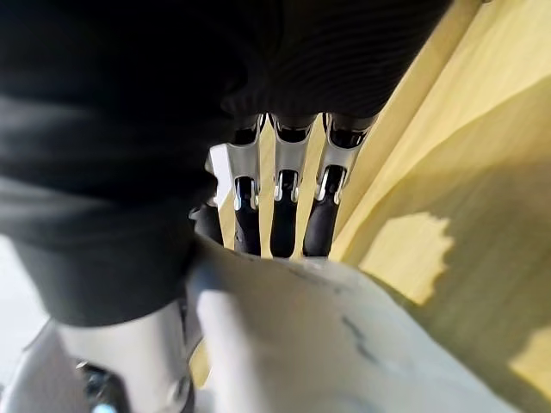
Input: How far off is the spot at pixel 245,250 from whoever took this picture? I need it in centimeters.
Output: about 14.3 cm
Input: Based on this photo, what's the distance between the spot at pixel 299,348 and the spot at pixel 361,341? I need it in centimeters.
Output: about 1.9 cm
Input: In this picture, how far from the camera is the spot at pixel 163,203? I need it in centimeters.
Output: about 5.3 cm
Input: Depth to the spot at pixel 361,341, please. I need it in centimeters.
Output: about 6.9 cm
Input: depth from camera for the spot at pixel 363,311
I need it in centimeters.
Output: about 7.7 cm
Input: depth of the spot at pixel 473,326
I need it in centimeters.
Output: about 6.4 cm
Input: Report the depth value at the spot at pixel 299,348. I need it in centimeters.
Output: about 6.1 cm
